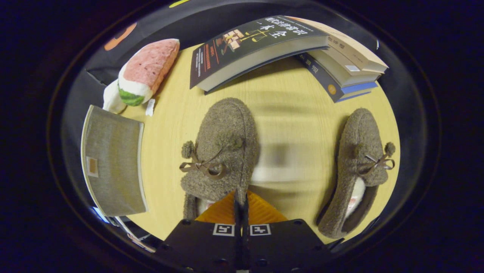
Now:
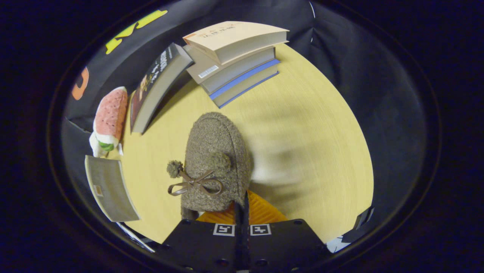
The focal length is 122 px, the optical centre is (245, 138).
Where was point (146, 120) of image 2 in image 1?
[230, 76]
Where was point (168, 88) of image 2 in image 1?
[289, 54]
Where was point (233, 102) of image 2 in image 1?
[345, 102]
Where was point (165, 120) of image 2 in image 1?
[258, 87]
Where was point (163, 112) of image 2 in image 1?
[254, 77]
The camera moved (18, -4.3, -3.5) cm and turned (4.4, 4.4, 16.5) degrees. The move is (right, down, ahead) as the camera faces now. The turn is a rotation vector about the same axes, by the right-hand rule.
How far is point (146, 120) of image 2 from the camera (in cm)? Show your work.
Match in image 1: (230, 76)
Lens distortion: too large to triangulate
Depth ≈ 23.2 cm
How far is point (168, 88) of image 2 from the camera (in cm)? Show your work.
Match in image 1: (289, 54)
Lens distortion: too large to triangulate
Depth ≈ 20.2 cm
